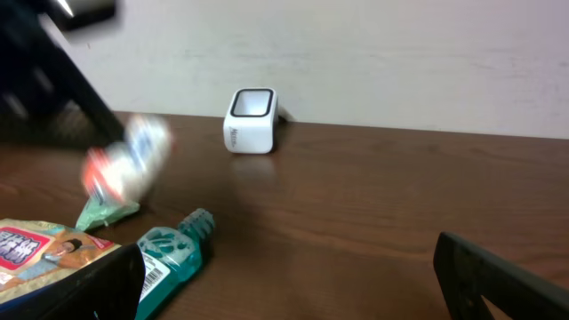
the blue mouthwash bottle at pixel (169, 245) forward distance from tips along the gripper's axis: 14.9 cm
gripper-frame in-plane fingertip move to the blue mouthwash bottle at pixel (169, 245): left by 11.2 cm and down by 12.4 cm
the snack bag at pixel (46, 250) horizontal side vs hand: left
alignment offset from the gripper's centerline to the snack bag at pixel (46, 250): left by 24.2 cm and down by 13.5 cm
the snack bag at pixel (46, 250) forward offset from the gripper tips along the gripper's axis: 15.3 cm
